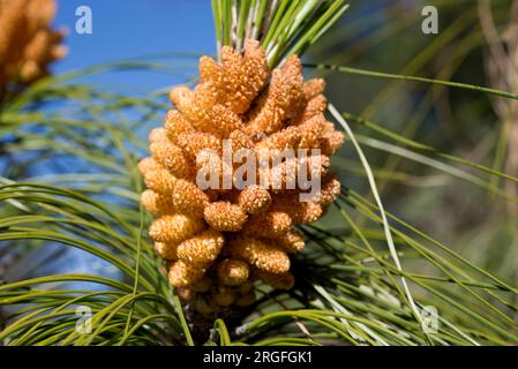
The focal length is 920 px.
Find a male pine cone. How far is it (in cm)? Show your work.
Location: (235, 216)
Edges: (203, 313), (263, 52)
Size in the image = √((263 - 203)² + (313 - 52)²) = 268 px
Real size ≈ 8.7 cm
Depth = focal length · real size / size in the image = 920 · 8.7 / 268 = 29.9 cm
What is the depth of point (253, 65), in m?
0.296
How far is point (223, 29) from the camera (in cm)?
31.6
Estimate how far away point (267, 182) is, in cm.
29.2
